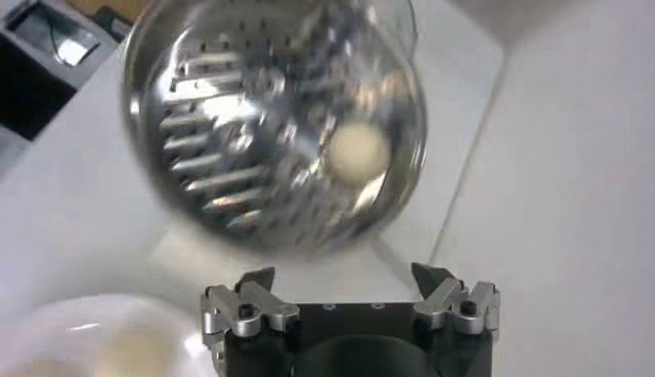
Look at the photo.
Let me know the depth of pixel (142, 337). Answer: 0.422 m.
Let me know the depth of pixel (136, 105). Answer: 0.293 m.
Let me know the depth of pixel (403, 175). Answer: 0.364 m.
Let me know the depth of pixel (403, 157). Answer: 0.374 m.
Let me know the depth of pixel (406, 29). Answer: 0.651 m.
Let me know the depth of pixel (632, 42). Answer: 0.474 m.
